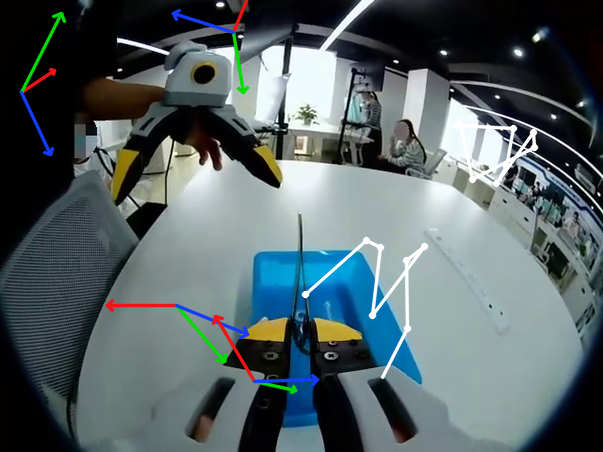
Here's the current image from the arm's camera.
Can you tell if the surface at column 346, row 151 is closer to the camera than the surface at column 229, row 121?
no
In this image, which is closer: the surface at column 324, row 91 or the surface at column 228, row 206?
surface at column 228, row 206
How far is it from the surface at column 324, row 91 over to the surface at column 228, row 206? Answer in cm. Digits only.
410.1
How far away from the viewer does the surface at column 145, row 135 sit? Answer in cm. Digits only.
12.2
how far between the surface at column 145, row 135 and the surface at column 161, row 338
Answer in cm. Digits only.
20.1
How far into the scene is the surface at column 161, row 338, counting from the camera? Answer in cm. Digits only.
14.7
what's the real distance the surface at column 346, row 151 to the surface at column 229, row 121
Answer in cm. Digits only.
229.6
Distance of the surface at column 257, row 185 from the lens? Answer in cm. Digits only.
49.3
